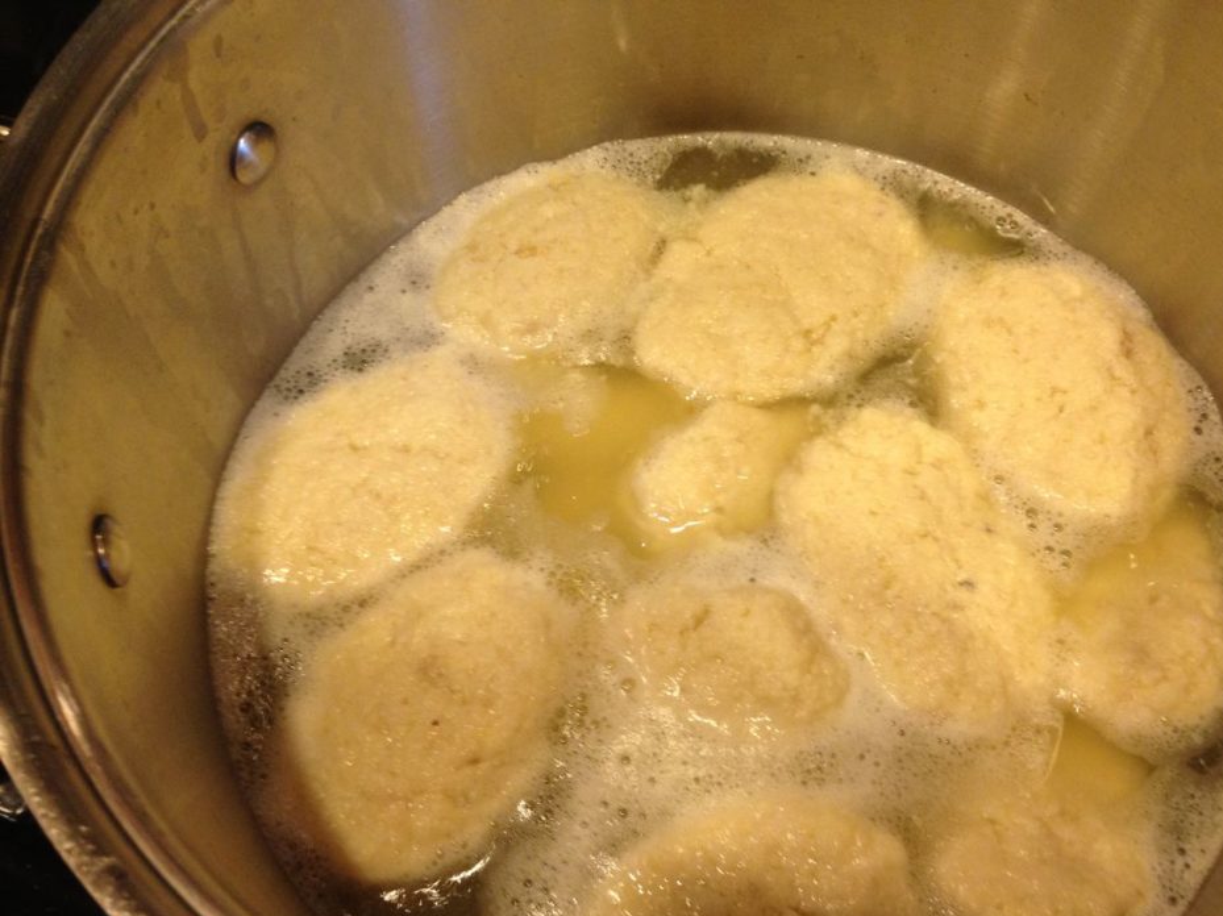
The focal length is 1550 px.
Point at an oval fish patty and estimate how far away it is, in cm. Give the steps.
Pixel: (429, 717)
Endpoints: (340, 865), (518, 566)
Size in pixels = √((518 - 340)² + (865 - 566)²) = 348 px
True size ≈ 7.7 cm
Depth = focal length × true size / size in pixels = 1550 × 7.7 / 348 = 34.3 cm
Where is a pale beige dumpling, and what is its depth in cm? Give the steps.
Pixel: (919, 569)
Endpoints: (831, 432), (1016, 715)
Size in pixels = √((1016 - 831)² + (715 - 432)²) = 338 px
True size ≈ 7.9 cm
Depth = focal length × true size / size in pixels = 1550 × 7.9 / 338 = 36.2 cm
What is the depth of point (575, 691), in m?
0.35
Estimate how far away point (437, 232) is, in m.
0.42
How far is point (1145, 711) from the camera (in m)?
0.35
